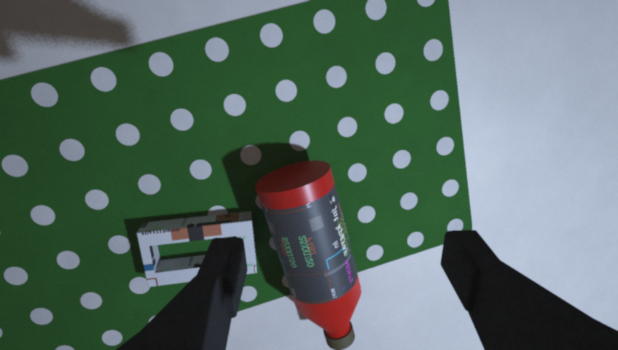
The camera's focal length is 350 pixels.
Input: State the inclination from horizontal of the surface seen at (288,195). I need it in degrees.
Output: 16
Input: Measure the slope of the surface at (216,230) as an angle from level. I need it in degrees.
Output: 0
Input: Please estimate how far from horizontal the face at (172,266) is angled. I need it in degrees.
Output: 90
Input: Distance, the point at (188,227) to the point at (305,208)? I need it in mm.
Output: 111
